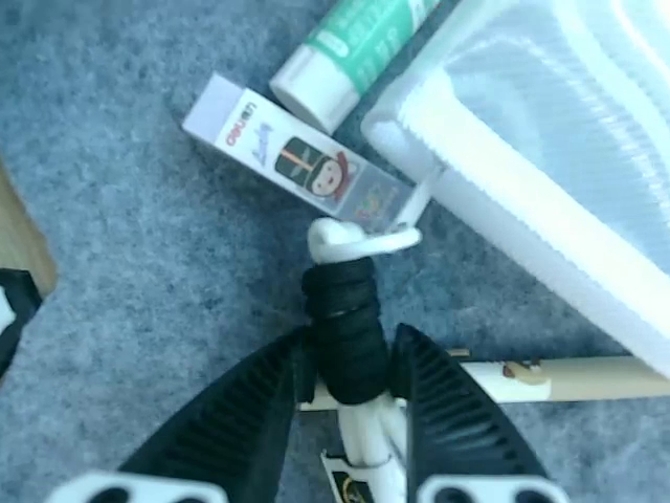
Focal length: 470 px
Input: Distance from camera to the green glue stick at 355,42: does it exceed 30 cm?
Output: No
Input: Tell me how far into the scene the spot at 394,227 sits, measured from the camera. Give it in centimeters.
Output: 11.6
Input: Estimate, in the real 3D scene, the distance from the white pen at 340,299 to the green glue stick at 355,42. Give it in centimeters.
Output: 6.5
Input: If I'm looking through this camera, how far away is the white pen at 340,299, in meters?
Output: 0.108
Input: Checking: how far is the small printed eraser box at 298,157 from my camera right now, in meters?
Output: 0.116
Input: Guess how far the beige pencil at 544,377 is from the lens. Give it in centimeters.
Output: 12.7
